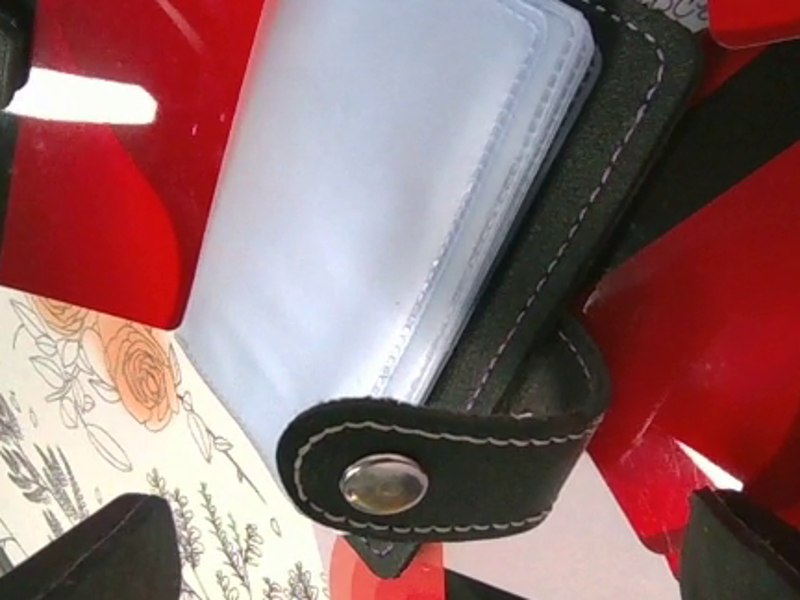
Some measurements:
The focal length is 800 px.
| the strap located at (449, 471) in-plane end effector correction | right by 0.001 meters; up by 0.012 meters |
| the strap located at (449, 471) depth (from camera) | 0.088 meters |
